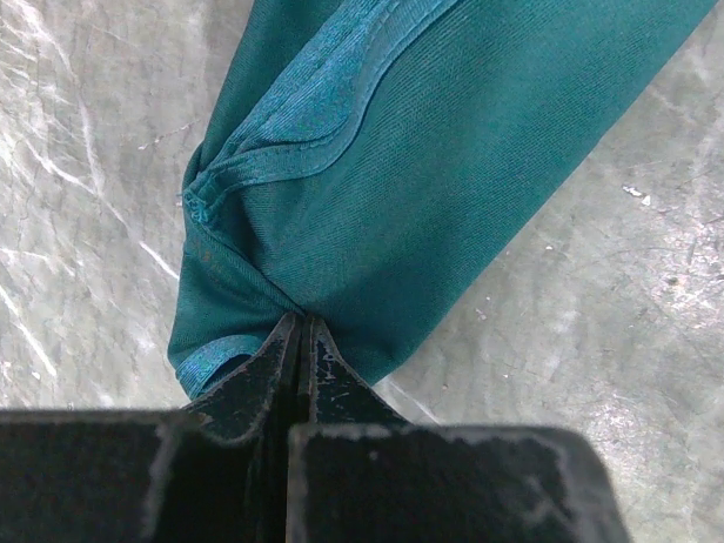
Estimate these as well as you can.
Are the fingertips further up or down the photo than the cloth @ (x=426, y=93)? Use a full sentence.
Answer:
In the photo, the fingertips appear further down.
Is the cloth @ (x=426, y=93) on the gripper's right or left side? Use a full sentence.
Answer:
With the gripper as reference, the cloth sits to the right.
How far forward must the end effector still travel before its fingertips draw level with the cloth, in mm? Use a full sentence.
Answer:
To be level with the cloth, the gripper must still advance 23 mm.
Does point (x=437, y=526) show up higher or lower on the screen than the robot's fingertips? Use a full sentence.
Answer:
In the picture, point (x=437, y=526) appears lower than the robot's fingertips.
